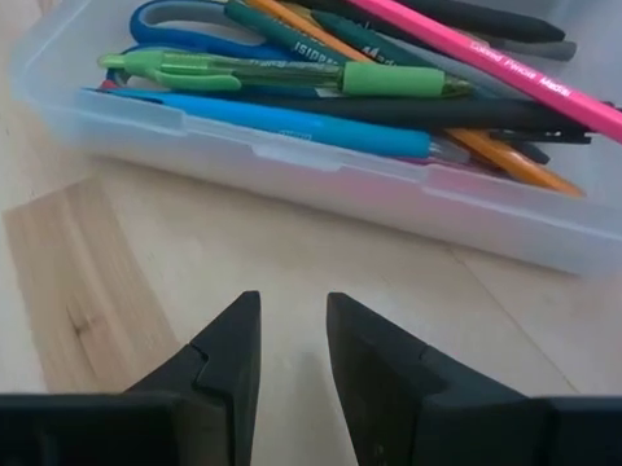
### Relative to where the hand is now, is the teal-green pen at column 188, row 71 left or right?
left

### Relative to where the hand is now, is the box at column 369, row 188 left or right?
right

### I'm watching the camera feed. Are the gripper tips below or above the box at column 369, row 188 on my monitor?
Below

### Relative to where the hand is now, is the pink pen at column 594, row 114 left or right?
right

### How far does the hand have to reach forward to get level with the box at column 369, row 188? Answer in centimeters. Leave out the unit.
2.9

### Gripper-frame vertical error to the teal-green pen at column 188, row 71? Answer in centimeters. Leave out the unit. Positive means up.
5.8

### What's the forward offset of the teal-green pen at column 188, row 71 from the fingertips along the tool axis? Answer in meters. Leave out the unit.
0.077

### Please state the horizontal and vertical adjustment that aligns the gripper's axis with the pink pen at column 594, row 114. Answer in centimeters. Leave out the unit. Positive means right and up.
[9.2, 4.6]

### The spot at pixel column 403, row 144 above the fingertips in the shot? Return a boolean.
True

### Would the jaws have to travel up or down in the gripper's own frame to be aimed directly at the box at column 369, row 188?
up

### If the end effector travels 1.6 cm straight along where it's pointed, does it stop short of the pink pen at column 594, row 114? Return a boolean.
True

